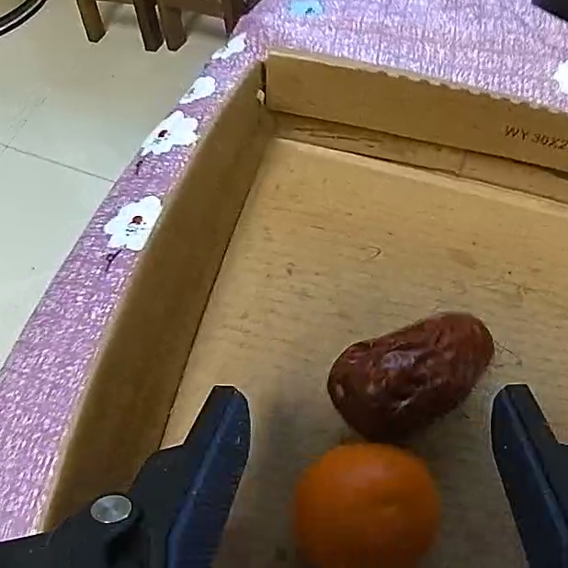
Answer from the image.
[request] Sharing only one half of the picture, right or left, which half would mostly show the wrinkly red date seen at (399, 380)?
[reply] Right
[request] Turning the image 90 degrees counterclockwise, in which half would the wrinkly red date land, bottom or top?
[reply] Top
